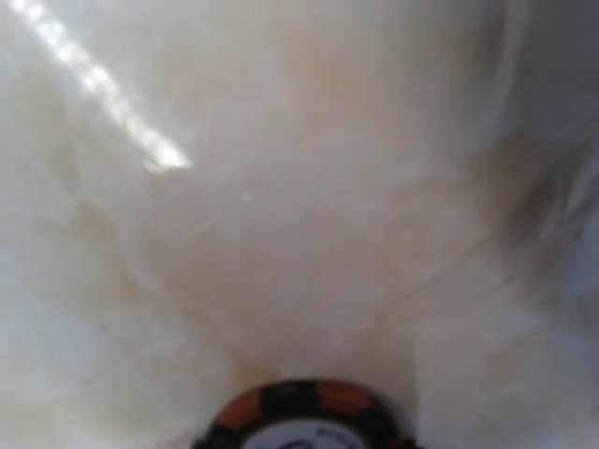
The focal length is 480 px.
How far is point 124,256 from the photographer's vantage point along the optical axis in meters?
0.07

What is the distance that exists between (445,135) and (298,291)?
33 mm

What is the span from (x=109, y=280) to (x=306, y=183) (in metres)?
0.04

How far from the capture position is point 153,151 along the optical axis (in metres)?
0.07

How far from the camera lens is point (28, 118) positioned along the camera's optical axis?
6.3 cm

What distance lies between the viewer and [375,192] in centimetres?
6.9

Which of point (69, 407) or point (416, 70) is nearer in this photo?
point (416, 70)

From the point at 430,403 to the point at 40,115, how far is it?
0.278 feet

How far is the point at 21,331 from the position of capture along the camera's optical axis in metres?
0.08

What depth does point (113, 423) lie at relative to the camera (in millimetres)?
90

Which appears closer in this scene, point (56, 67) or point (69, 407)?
point (56, 67)

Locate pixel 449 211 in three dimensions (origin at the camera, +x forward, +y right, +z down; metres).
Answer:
(0.071, 0.023, -0.002)

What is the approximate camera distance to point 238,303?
0.08 meters

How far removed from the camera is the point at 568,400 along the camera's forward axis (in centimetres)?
9.0

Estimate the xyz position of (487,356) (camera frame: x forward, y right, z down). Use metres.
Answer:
(0.083, 0.036, 0.025)

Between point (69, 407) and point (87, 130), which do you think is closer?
point (87, 130)

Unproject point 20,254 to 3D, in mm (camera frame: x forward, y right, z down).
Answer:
(73, -46, 5)

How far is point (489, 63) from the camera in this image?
61mm

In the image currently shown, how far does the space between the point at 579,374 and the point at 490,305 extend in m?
0.03
